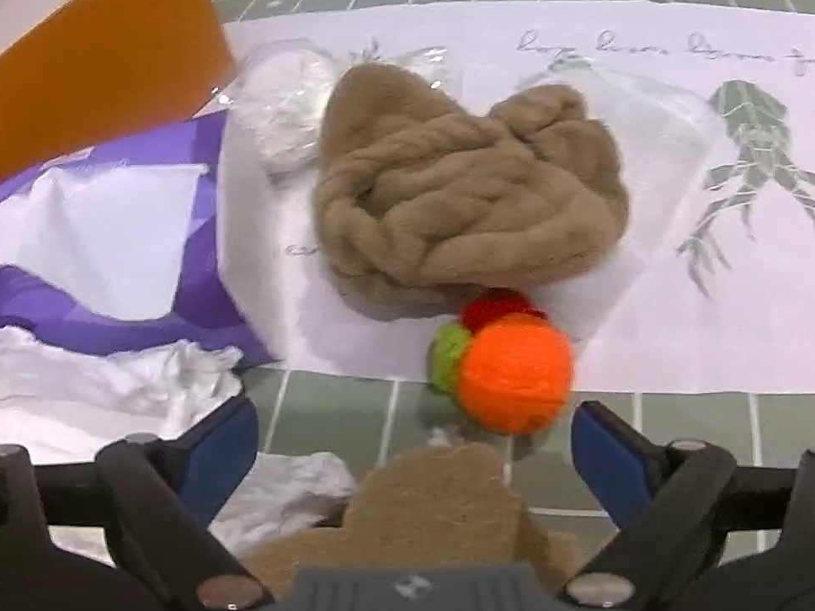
Pushing the orange knitted ball at (513, 385) to the small cardboard box at (97, 40) moves it, in depth from the camera, farther
Horizontally in the image, the small cardboard box at (97, 40) is, relative to the orange knitted ball at (513, 385), to the left.
In image terms, the vertical direction the small cardboard box at (97, 40) must move to reach the orange knitted ball at (513, 385) is down.
